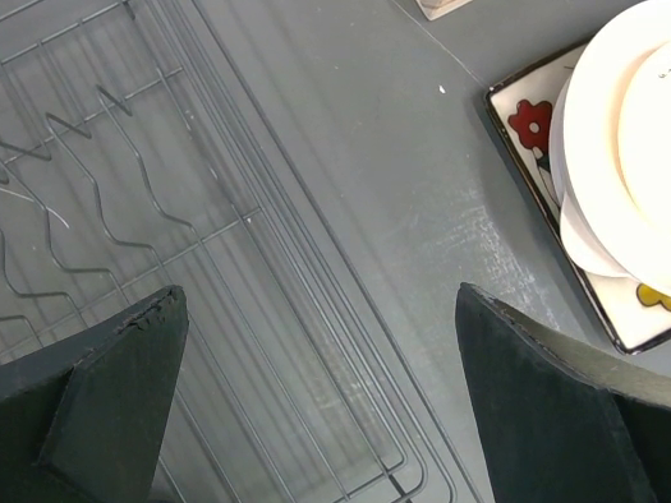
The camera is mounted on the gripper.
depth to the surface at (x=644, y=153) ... 325 mm
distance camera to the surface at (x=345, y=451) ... 348 mm
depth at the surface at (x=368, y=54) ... 358 mm
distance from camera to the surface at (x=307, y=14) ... 355 mm
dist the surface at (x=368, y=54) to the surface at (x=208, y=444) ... 296 mm
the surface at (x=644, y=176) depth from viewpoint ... 323 mm
